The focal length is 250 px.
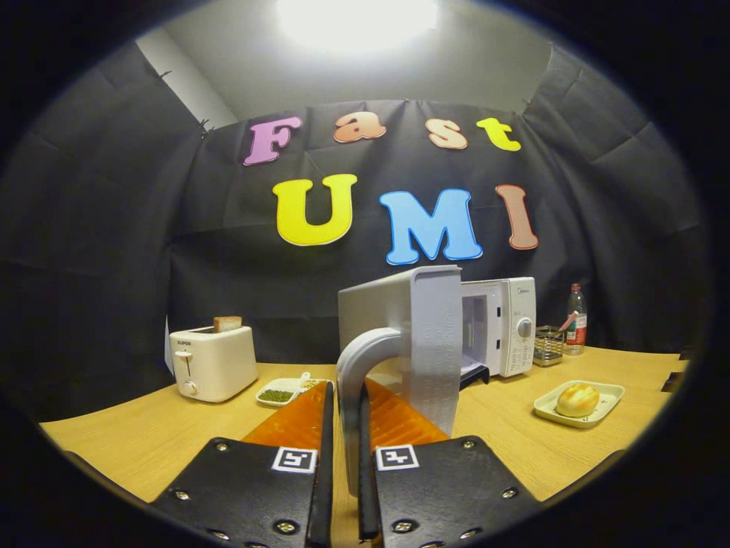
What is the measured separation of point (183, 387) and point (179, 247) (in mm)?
705

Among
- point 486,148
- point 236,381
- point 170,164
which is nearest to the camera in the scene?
point 236,381

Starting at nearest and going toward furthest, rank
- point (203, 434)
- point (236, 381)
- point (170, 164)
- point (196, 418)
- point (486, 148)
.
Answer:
point (203, 434), point (196, 418), point (236, 381), point (170, 164), point (486, 148)

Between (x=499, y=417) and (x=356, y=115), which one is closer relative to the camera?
(x=499, y=417)

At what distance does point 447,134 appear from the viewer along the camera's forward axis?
922 millimetres

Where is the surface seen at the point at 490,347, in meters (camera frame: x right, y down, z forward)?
(0.252, 0.163, 0.432)

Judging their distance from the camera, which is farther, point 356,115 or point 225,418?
point 356,115

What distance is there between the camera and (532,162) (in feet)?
2.881

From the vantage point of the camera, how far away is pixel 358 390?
122mm

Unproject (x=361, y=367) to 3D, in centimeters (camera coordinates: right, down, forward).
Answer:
(-0.1, 5.7, 12.4)

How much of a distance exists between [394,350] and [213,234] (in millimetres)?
933

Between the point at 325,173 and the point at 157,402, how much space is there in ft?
3.224

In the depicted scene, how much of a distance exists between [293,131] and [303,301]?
35.34 inches

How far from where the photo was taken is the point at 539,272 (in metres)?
0.774

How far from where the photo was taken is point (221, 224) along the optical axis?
0.826 metres

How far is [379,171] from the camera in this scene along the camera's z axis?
880 millimetres

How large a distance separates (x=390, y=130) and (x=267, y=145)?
55.7 cm

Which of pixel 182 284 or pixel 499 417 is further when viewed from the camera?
pixel 182 284

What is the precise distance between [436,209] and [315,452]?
883 millimetres

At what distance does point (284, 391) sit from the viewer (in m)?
0.430

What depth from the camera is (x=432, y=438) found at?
7.5cm

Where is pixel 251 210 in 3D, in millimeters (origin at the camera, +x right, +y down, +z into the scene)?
(-424, -281, 845)

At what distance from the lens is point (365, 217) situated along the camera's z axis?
839 millimetres
